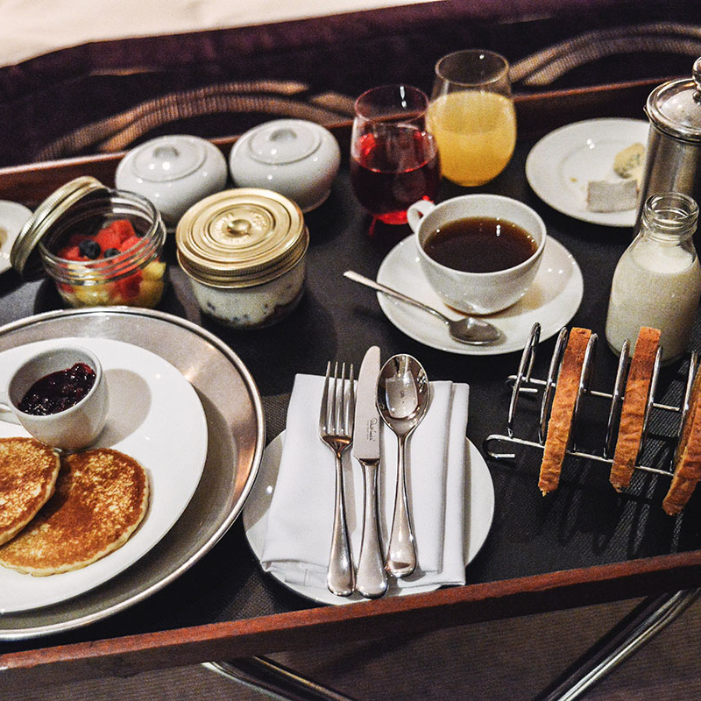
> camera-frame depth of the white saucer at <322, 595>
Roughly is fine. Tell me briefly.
74 cm, roughly.
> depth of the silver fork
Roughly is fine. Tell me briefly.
81 cm, roughly.
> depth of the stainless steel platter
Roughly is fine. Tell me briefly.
78 cm, roughly.
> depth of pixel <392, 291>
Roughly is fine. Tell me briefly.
92 cm, roughly.
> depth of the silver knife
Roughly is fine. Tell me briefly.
80 cm, roughly.
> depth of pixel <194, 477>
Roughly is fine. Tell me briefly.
78 cm, roughly.
